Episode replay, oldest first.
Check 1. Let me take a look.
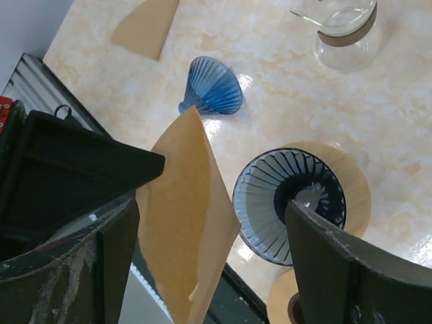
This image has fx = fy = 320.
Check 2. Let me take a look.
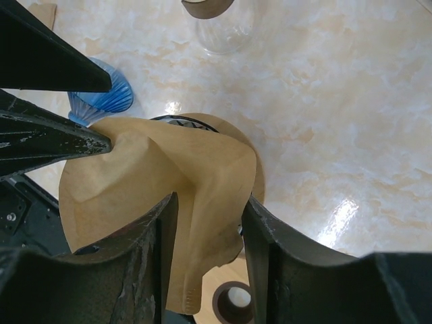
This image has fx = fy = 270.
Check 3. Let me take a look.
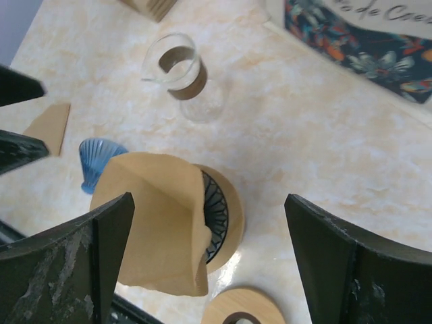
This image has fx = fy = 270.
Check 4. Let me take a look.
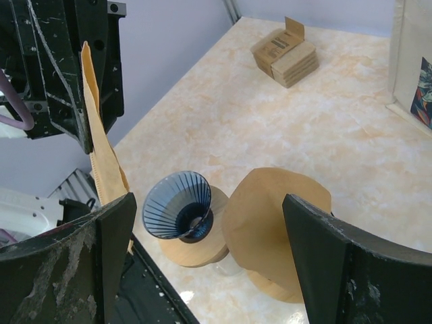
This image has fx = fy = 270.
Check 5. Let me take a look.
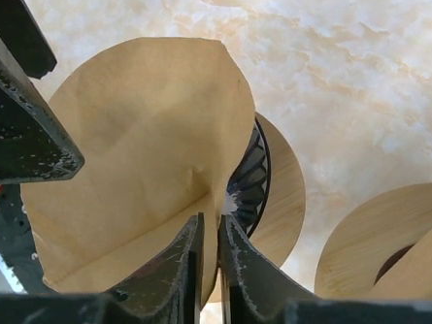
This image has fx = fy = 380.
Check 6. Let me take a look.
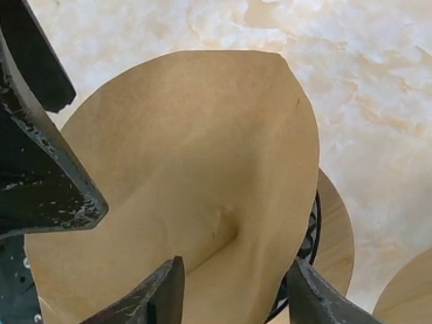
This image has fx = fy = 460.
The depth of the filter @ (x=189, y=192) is 19.9 centimetres.
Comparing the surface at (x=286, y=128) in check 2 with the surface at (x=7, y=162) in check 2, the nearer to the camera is the surface at (x=7, y=162) in check 2.
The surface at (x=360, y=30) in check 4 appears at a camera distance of 63.2 centimetres.
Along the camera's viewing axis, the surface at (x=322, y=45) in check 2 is 32.4 centimetres out.
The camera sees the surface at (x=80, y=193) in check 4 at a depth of 74.2 centimetres.
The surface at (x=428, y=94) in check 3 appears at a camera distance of 32.2 centimetres.
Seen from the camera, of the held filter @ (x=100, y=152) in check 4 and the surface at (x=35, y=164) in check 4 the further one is the surface at (x=35, y=164) in check 4.
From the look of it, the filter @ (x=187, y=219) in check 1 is 20.1 centimetres from the camera.
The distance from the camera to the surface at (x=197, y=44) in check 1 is 52.9 centimetres.
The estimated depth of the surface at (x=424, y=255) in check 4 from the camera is 7.0 centimetres.
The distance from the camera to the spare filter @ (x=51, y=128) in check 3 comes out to 54.9 centimetres.
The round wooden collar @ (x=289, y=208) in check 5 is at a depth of 20.5 centimetres.
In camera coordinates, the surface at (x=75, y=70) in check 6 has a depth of 47.4 centimetres.
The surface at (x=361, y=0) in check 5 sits 34.4 centimetres from the camera.
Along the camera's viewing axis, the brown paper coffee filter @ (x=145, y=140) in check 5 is 17.8 centimetres out.
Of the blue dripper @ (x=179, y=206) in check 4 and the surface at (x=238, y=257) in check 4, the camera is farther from the blue dripper @ (x=179, y=206) in check 4.
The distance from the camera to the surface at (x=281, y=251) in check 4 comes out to 26.9 centimetres.
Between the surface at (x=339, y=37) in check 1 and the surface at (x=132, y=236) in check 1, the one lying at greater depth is the surface at (x=339, y=37) in check 1.
